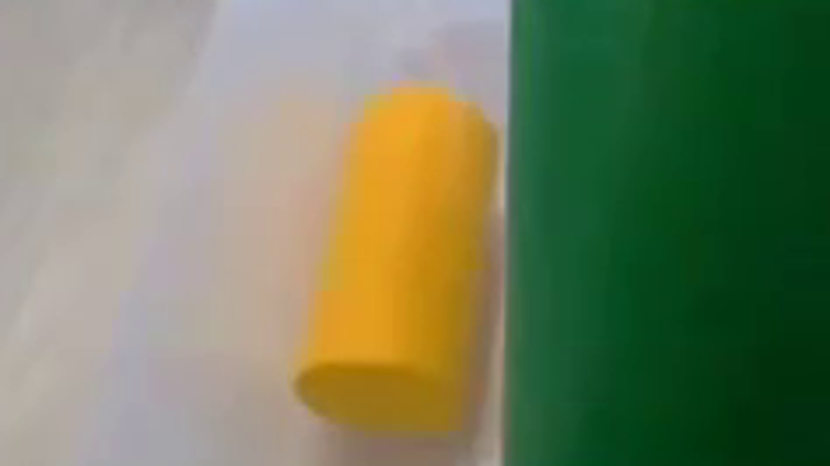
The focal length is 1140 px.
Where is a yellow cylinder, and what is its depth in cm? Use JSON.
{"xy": [383, 380], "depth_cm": 19.3}
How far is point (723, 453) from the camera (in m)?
0.074
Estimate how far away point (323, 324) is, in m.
0.194
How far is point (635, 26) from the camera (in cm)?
6.8
